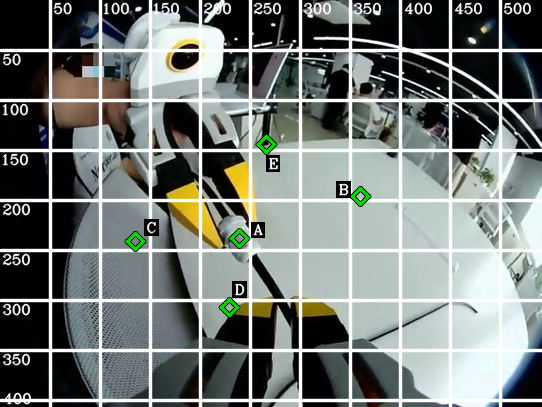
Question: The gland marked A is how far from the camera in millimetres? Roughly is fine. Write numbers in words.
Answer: one hundred twelve millimetres

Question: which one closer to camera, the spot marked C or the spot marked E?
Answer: the spot marked C

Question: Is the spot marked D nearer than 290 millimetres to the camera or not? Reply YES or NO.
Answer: YES

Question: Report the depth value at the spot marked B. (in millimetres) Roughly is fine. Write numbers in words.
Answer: four hundred seventy-five millimetres

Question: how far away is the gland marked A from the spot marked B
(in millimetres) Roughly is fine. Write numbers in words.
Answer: four hundred forty-nine millimetres

